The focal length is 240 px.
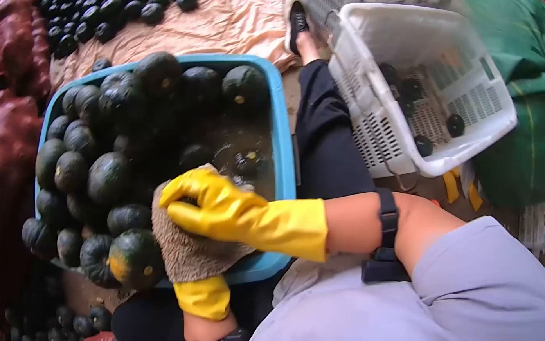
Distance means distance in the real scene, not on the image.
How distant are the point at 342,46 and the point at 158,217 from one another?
0.577 metres

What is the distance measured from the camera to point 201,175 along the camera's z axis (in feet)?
1.006

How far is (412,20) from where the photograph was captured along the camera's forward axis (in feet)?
1.958

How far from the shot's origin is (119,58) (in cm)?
75.2

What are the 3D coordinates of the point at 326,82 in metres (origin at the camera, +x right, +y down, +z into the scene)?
(0.161, -0.253, 0.656)

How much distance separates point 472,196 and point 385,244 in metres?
0.943

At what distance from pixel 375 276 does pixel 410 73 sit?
0.938 meters

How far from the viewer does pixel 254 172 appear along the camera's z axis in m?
0.516

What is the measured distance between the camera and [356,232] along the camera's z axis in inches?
10.89

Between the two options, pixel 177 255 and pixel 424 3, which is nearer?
pixel 177 255

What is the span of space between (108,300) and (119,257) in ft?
1.819

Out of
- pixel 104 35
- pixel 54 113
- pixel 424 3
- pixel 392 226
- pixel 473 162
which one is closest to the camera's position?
pixel 392 226

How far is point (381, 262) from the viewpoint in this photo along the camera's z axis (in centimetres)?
27.5

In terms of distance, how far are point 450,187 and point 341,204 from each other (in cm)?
82.5

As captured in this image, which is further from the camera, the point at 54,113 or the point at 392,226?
the point at 54,113

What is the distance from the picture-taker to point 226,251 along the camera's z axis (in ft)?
1.254

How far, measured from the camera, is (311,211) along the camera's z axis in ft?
0.971

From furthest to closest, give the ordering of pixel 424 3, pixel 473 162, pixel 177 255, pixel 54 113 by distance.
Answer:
pixel 473 162
pixel 424 3
pixel 54 113
pixel 177 255

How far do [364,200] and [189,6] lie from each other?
100.8 centimetres

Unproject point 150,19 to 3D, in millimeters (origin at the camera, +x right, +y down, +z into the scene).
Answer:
(-503, -645, 776)

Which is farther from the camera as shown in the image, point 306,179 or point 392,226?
point 306,179

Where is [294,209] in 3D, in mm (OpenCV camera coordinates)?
(28, 49, 300)

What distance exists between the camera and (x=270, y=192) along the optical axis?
1.706 feet
